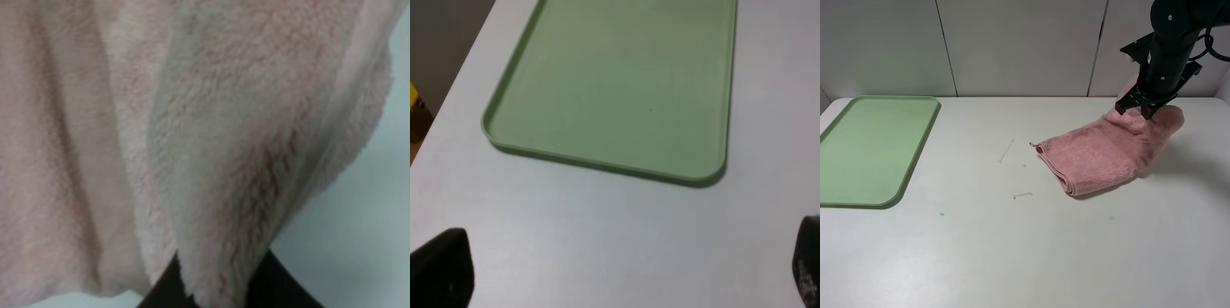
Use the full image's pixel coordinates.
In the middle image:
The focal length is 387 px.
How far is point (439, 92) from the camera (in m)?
0.88
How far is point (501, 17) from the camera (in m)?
0.51
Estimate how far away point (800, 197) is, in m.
0.37
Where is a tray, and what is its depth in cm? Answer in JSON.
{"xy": [621, 163], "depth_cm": 38.7}
